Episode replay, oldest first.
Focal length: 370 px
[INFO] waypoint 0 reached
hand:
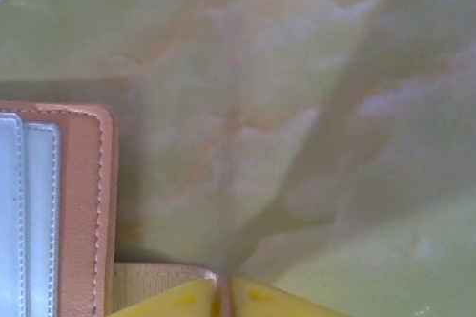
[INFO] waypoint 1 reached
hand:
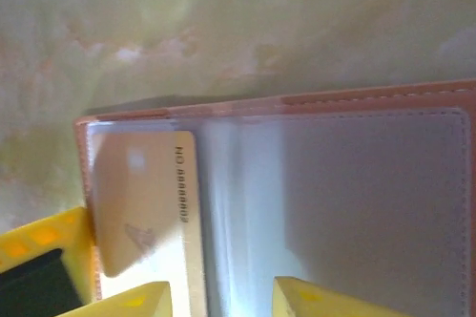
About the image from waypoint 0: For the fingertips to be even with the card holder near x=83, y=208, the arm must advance 1.1cm.
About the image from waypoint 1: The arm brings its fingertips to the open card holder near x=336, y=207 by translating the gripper 3.0cm right, 1.8cm up and 1.3cm forward.
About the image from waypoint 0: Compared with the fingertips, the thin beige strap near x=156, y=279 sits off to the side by 1.8cm left.
